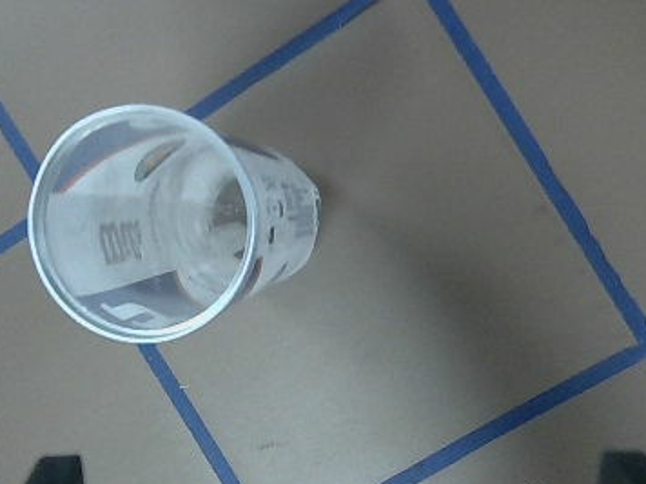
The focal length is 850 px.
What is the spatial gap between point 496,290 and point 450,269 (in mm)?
27

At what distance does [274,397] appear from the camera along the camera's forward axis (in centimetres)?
48.4

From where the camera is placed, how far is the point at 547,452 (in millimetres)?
467

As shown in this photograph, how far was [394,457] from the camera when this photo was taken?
0.477 metres

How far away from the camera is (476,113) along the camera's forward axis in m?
0.463

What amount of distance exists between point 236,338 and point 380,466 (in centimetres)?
10.9

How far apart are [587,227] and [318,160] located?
14.8 centimetres

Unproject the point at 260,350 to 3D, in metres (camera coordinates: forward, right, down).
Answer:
(0.483, -0.036, 0.062)

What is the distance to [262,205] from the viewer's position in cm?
28.6

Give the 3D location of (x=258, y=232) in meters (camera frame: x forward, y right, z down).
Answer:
(0.280, -0.021, -0.003)

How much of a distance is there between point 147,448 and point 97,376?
53 millimetres

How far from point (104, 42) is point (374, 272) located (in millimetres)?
203

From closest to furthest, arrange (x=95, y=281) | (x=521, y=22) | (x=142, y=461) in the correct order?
1. (x=95, y=281)
2. (x=521, y=22)
3. (x=142, y=461)

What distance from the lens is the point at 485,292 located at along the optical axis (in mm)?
467

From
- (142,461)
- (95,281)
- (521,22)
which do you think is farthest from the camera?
(142,461)

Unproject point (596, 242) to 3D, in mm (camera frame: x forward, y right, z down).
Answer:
(459, 145, 0)

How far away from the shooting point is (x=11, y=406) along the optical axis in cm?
50.2

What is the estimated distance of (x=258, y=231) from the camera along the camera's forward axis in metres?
0.280

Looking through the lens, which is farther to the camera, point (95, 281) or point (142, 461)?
point (142, 461)

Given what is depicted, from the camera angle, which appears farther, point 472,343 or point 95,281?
point 472,343

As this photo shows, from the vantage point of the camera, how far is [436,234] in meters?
0.469

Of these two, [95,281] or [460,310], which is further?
[460,310]

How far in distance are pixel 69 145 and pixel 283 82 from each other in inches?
8.57
